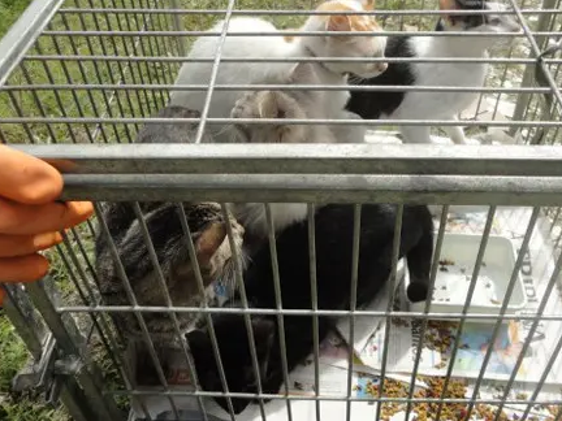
the white cat at pixel column 289, row 51 width estimate: 13.4 centimetres.
the kitten at pixel column 165, row 255 width estimate: 13.2 centimetres.
lens-to-white plastic container distance: 100.9 centimetres.
farther of the white cat at pixel column 289, row 51 and the kitten at pixel column 165, row 255: The white cat.
